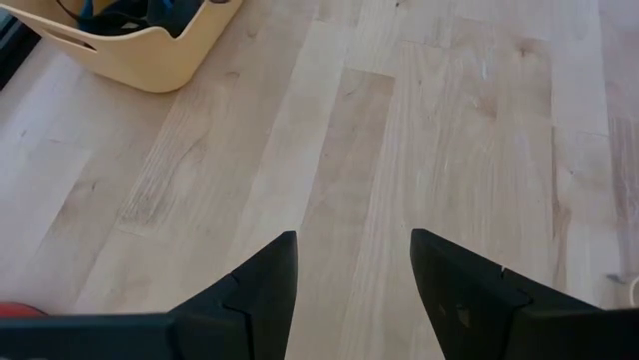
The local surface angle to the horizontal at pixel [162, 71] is 82 degrees.
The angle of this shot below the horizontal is 67 degrees.
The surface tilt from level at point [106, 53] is 77 degrees.
